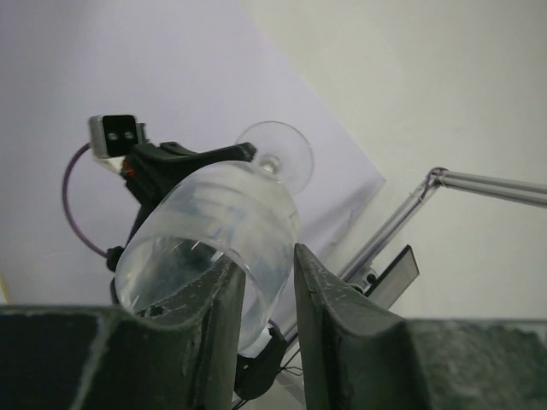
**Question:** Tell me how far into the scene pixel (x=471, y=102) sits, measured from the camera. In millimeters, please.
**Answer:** 972 millimeters

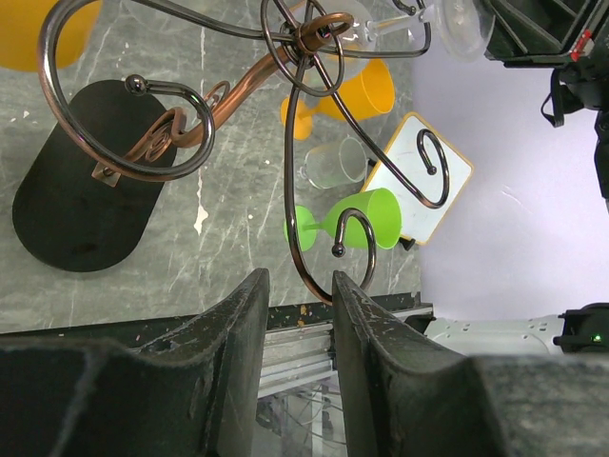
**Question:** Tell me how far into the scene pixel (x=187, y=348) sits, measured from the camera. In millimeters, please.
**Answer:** 72 millimeters

